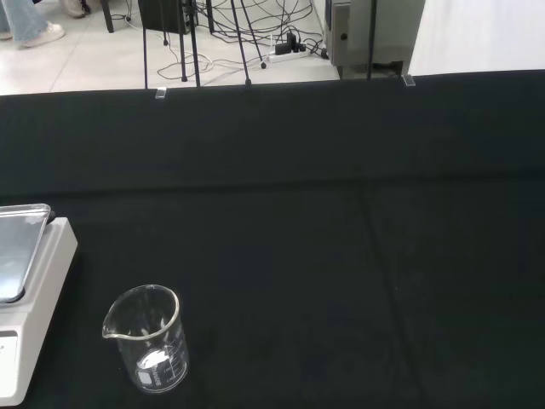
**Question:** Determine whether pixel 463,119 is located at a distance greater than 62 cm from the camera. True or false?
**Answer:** True.

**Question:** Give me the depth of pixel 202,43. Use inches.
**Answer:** Roughly 123.4 in.

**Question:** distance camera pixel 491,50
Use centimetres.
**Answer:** Roughly 157.2 cm.

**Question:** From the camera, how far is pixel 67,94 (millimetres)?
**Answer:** Roughly 1031 mm.

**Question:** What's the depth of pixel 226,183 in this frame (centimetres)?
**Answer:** Roughly 80.7 cm.

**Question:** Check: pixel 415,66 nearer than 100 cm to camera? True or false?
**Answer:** False.

